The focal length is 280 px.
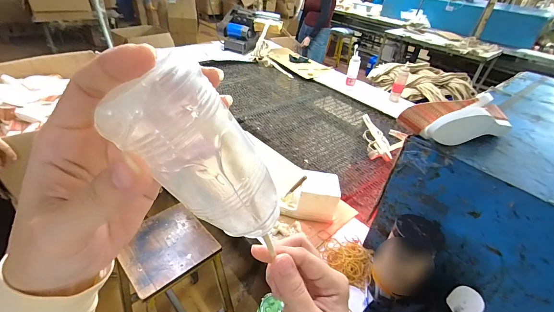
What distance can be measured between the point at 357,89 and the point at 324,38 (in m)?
1.133

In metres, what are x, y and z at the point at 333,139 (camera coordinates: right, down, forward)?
(0.256, -0.072, 1.261)

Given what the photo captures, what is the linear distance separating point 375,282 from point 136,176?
2.182 feet

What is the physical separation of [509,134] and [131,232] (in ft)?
2.434

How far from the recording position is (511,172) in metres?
0.477

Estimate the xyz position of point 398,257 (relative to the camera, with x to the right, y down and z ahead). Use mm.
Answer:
(253, 210, 583)

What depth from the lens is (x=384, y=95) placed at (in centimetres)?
164.7

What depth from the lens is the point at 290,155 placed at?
44.29 inches

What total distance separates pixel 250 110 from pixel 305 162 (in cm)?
45.1

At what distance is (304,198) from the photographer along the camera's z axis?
2.550 feet

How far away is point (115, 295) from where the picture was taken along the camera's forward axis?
126.8 centimetres

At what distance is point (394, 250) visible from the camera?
59.2 cm

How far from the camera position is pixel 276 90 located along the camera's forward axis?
5.451ft

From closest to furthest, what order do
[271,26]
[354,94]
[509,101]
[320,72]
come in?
[509,101] < [354,94] < [320,72] < [271,26]

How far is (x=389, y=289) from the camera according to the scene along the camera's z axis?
613 millimetres

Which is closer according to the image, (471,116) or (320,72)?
(471,116)

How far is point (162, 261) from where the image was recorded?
88.0 cm

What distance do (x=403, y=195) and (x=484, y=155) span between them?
0.545 ft

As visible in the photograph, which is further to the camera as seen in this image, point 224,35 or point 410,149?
point 224,35

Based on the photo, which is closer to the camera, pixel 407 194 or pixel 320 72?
pixel 407 194

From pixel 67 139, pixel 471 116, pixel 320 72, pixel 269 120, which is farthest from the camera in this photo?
pixel 320 72

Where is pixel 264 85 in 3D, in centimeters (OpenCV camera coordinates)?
(-7.8, -43.5, 172.0)

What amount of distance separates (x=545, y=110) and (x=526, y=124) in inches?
6.00
